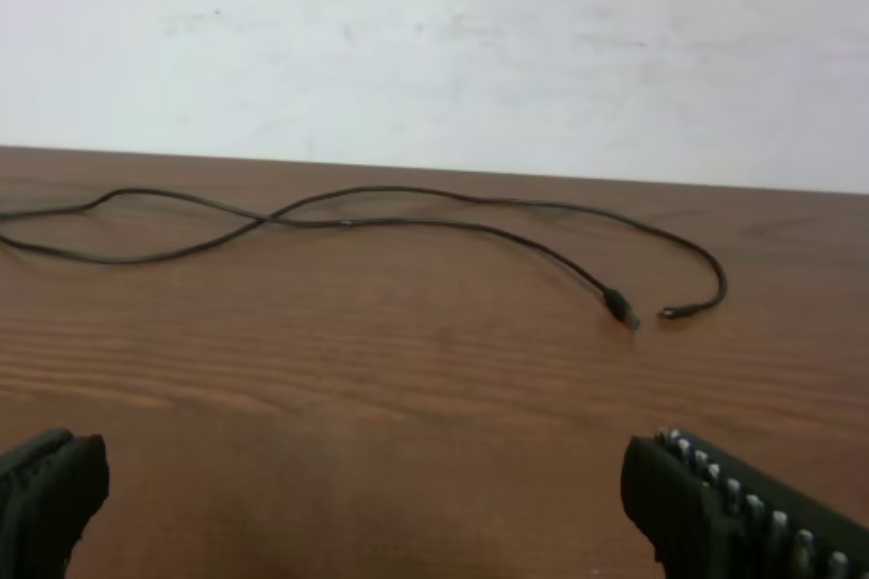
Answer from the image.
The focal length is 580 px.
the small plug @ <617, 302> forward offset from the fingertips along the gripper's axis:
11.0 inches
fingertip-to-small plug @ <617, 302> lateral offset:
right by 6.8 inches
